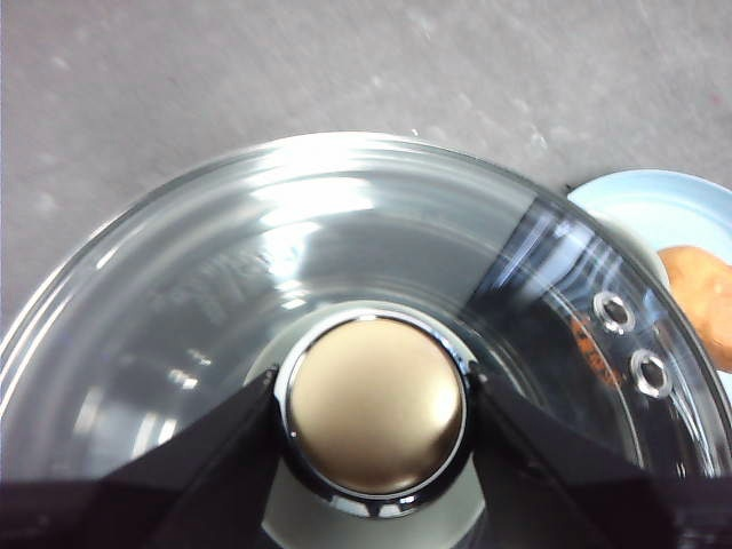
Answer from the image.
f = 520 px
For this image, determine the depth of the surface at x=598, y=106. In centimetres, please. A rough figure will do. Leave out the unit. 42
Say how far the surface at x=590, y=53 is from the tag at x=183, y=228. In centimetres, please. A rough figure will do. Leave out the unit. not in view
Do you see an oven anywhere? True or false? false
